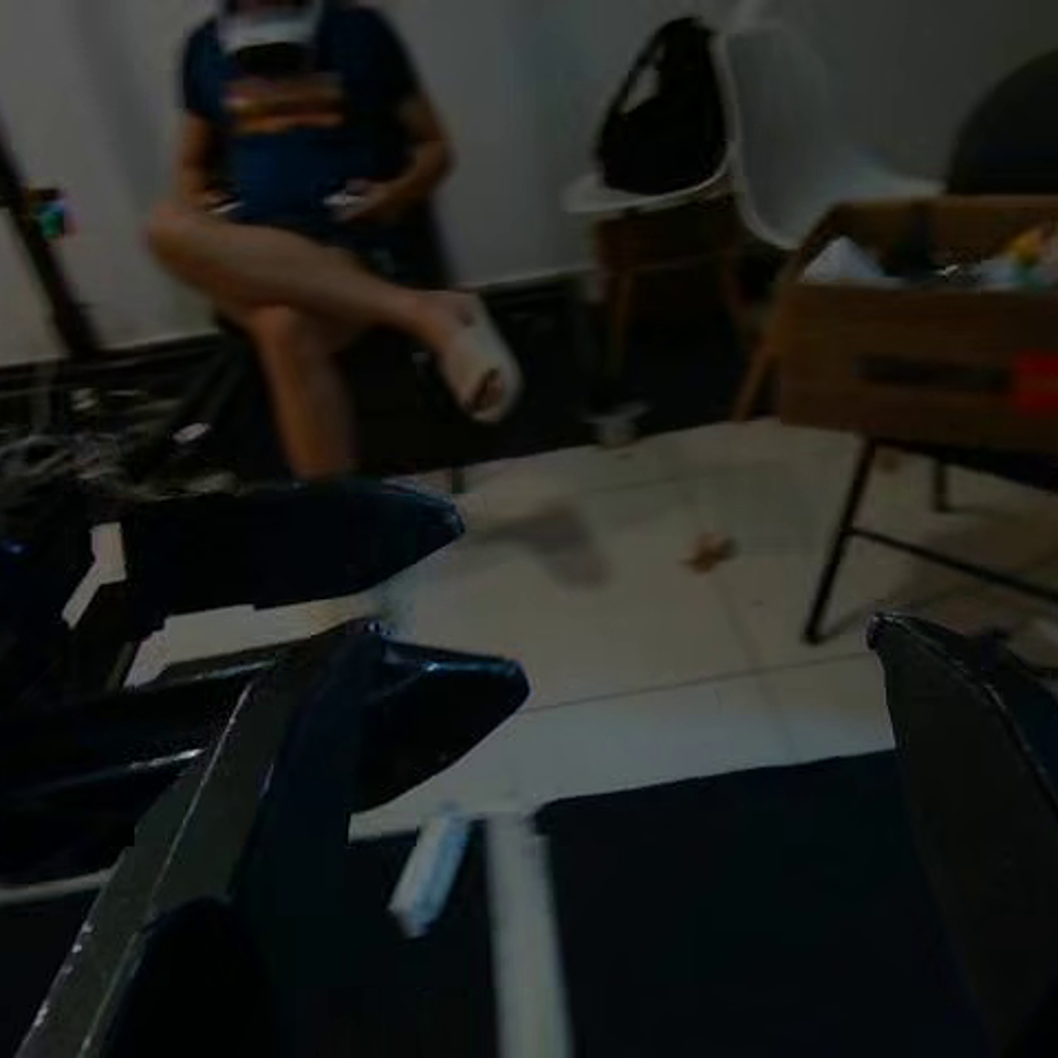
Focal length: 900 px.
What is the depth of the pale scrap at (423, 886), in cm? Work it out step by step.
Real span ≈ 14.3 cm
Endpoints: (404, 931), (457, 813)
Span in the image = sqrt((457 - 404)^2 + (931 - 813)^2) = 129 px
Distance = focal length * real span / span in the image = 900 * 14.3 / 129 = 99.8 cm
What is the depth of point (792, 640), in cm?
126.4
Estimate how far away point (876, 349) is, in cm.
91.3
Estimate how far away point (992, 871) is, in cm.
7.9
